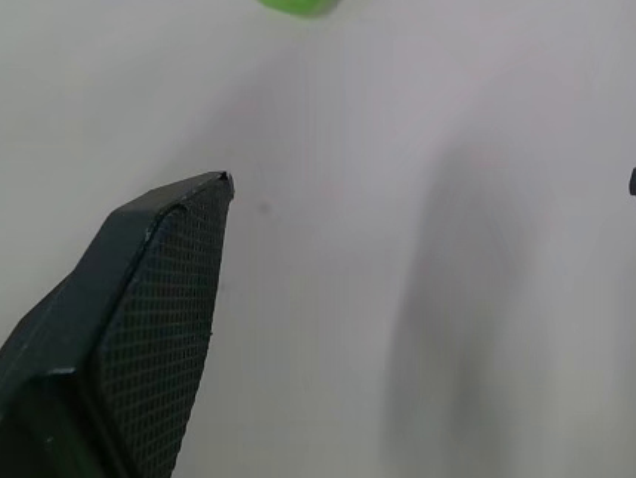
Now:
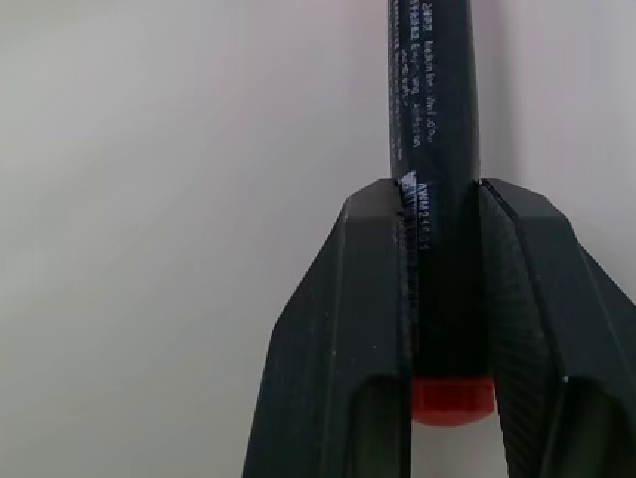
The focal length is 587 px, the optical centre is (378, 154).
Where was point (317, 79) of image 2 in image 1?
out of view
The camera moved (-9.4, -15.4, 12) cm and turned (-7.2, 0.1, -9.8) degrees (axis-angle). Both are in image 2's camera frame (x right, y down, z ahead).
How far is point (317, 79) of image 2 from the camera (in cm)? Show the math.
Same point in image 1: out of view, so can't triangulate
Estimated depth ≈ 12.7 cm
